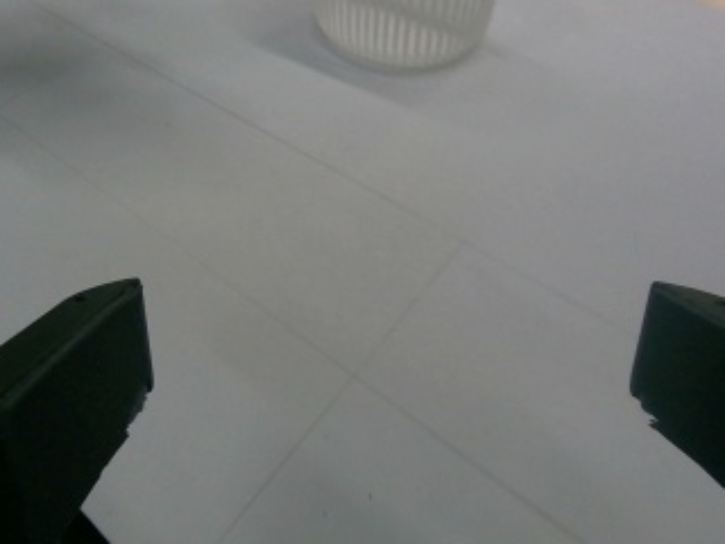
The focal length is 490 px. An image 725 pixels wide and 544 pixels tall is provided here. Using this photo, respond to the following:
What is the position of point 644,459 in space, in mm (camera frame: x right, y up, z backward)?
(113, -75, -201)

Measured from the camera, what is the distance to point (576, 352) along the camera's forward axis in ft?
0.739

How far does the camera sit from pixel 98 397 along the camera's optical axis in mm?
72

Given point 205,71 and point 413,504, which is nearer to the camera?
point 413,504

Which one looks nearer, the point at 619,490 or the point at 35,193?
the point at 619,490

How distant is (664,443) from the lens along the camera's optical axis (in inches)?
8.04

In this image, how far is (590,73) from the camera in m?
0.336

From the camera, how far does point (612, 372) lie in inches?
8.67

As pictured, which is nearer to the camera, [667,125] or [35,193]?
[35,193]

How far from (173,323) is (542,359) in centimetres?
17.2

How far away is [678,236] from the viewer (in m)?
0.261

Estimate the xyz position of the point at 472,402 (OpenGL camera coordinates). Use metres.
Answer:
(0.047, -0.056, -0.213)

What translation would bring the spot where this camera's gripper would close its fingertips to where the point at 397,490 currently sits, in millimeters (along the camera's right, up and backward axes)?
(9, -79, -81)

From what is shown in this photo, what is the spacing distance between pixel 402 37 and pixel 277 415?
0.241 m

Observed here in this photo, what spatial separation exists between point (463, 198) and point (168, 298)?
164 millimetres

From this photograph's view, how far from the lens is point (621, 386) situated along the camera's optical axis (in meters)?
0.217

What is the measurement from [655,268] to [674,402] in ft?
0.627

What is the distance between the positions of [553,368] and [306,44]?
27.8 centimetres

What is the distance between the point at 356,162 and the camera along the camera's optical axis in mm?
290

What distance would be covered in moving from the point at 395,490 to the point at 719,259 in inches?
7.85

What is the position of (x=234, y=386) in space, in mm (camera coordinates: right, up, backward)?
(-57, -51, -216)

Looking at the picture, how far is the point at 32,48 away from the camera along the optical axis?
14.00 inches

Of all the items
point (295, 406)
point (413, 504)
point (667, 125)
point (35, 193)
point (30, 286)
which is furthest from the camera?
point (667, 125)

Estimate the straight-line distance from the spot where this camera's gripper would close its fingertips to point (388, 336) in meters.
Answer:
0.120

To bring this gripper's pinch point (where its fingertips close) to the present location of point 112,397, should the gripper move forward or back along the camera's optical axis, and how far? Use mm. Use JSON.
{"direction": "back", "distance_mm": 37}

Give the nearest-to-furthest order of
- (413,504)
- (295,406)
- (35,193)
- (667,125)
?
(413,504) → (295,406) → (35,193) → (667,125)

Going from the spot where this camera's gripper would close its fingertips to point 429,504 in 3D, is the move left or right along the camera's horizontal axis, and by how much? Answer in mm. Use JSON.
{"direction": "right", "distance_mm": 21}
